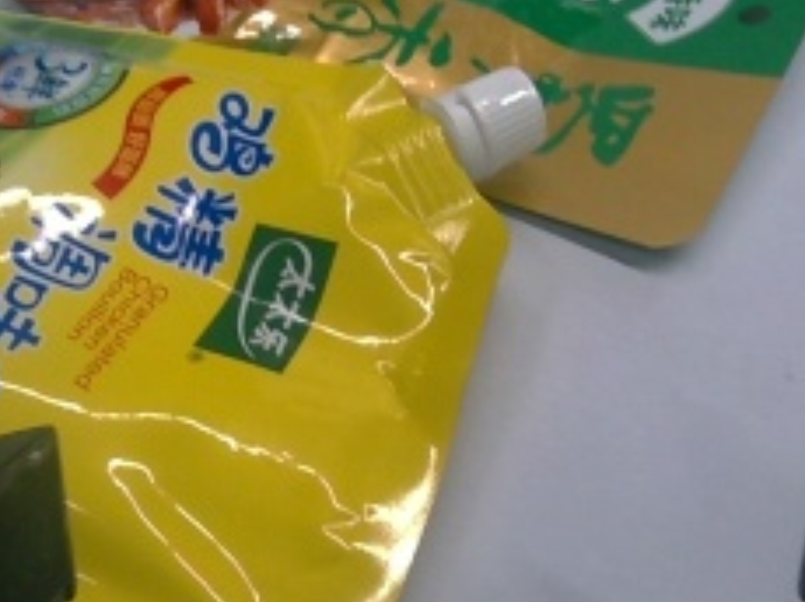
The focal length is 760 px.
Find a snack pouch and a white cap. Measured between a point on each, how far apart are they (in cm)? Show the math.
Snack pouch: pixel (138, 239), depth ≈ 15.9 cm
White cap: pixel (488, 110), depth ≈ 16.7 cm
Difference in the image plane ≈ 8.0 cm
Depth difference = 16.7 − 15.9 = 0.8 cm
Straight-line distance = √(difference in the image plane² + depth difference²) = √(8.0² + 0.8²) = 8.0 cm
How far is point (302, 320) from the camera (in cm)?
15.1
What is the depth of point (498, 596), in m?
0.137
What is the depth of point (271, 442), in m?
0.138
